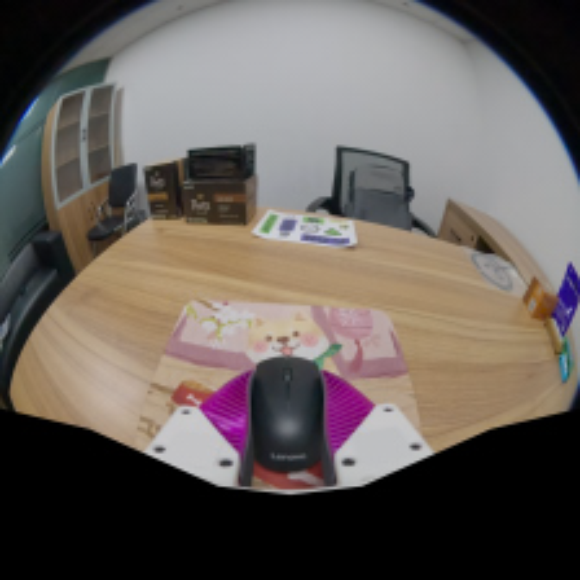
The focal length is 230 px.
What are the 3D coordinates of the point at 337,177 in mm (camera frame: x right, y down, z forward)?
(245, -576, 1054)

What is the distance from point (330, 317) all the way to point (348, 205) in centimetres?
89.0

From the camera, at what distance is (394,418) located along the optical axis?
85 millimetres

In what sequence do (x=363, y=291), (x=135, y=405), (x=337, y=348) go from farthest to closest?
(x=363, y=291)
(x=337, y=348)
(x=135, y=405)

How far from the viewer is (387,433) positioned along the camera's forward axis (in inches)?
2.94

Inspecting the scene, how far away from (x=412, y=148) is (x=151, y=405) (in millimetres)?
1755

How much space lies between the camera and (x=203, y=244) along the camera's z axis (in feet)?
1.277

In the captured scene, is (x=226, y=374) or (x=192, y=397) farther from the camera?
(x=226, y=374)

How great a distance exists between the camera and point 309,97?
1.084 meters

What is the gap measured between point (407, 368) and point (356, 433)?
0.172 metres

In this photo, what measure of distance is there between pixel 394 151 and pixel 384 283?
1396 millimetres

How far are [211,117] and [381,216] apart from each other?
1425 mm

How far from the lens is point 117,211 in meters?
1.598

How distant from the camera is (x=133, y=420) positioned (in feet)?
0.478

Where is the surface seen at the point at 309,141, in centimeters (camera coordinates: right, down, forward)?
(13.0, -100.7, 130.3)

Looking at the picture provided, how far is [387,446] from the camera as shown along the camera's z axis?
0.218ft

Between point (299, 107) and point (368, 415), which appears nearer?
point (368, 415)

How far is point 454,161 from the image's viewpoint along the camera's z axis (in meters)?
1.094

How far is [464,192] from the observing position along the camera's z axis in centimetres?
120.5

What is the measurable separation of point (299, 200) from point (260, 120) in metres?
0.686

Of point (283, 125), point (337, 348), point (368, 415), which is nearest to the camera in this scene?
point (368, 415)

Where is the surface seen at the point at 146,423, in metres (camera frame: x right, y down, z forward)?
(-0.133, 0.124, 0.147)

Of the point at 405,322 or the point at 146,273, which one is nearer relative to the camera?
the point at 405,322
